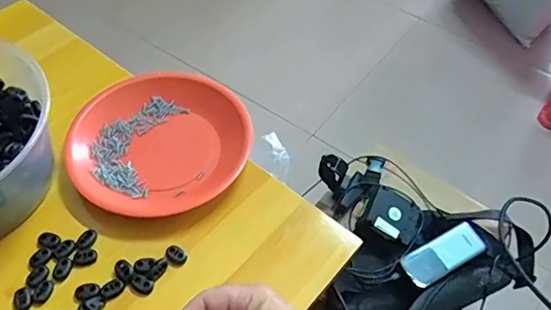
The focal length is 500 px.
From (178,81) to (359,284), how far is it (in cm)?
40.0

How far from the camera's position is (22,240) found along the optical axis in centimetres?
48.9

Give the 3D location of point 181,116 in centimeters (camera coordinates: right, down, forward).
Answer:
(-11.2, -4.5, 58.9)

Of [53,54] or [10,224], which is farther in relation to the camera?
[53,54]

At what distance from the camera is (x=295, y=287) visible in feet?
1.609

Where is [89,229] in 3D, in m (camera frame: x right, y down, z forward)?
(-0.185, 0.075, 0.494)

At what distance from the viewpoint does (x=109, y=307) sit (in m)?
0.448

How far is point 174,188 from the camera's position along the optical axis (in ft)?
1.735

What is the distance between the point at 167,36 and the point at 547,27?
1.456 meters

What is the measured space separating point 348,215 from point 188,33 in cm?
154.7

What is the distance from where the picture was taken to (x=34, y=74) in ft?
1.615

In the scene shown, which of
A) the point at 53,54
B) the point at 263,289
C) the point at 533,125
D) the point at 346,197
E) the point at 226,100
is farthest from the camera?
the point at 533,125

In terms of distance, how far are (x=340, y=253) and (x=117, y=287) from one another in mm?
213

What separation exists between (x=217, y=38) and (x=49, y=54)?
1.538 metres

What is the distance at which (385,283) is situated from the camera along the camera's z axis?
73.7 centimetres

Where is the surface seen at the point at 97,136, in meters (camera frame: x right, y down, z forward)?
(-0.200, -0.021, 0.557)

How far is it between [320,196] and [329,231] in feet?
1.216

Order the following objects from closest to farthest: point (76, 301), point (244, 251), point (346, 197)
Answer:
point (76, 301) < point (244, 251) < point (346, 197)

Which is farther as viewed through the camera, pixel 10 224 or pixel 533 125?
pixel 533 125

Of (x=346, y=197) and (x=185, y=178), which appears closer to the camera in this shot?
(x=185, y=178)

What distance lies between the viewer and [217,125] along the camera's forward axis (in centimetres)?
57.7

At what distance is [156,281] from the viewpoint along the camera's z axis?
0.464 meters

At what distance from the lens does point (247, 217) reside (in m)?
0.502
